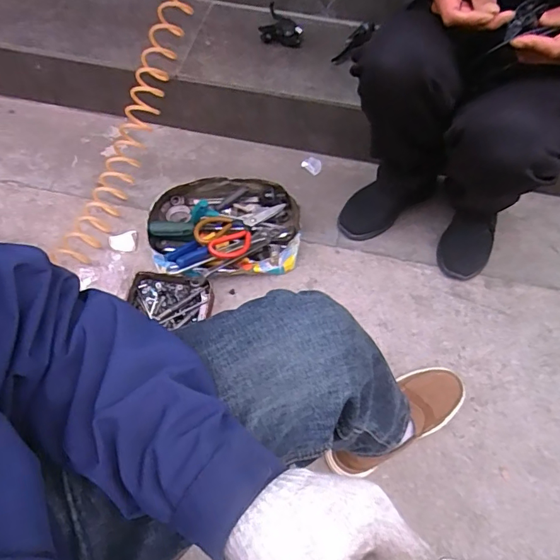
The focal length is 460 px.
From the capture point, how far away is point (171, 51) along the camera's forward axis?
100.0 centimetres

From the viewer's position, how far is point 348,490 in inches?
10.79

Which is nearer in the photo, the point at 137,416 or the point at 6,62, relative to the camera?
the point at 137,416

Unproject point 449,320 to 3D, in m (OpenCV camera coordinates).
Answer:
(0.334, 0.080, 0.913)

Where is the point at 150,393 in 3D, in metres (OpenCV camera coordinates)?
(-0.085, 0.074, 0.302)

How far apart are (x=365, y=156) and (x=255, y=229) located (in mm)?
361

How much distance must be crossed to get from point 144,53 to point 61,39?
0.24 m

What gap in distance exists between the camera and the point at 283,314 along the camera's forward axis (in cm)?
37.8

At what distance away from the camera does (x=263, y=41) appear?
1.05 metres

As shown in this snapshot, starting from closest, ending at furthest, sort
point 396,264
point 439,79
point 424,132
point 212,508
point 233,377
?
point 212,508, point 233,377, point 439,79, point 424,132, point 396,264

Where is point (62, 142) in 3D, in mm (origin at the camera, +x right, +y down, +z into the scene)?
(-540, -340, 1147)

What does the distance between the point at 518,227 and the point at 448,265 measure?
204 mm

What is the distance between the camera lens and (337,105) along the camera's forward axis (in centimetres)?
98.3

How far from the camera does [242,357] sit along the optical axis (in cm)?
36.6

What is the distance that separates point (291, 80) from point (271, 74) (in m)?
0.04

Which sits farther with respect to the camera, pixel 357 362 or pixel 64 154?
pixel 64 154

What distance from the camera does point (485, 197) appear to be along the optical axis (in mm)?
732

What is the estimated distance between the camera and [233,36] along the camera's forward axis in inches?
42.54

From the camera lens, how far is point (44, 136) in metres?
1.15

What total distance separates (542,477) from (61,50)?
1.31 metres

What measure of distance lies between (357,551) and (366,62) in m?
0.59

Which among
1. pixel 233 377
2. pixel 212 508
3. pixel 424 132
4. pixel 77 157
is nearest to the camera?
pixel 212 508
